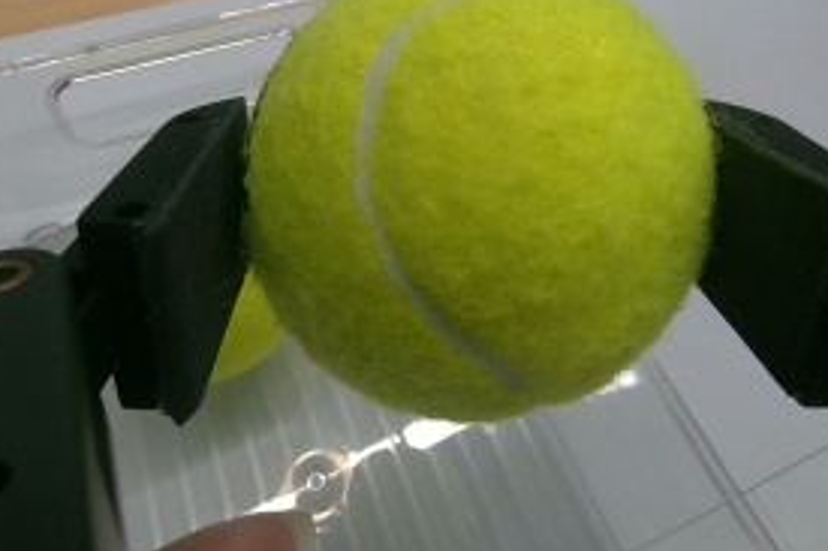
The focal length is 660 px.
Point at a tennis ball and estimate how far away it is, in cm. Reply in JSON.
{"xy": [480, 149], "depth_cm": 7.9}
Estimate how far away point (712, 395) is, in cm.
22.2
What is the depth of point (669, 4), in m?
0.352
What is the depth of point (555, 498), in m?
0.199
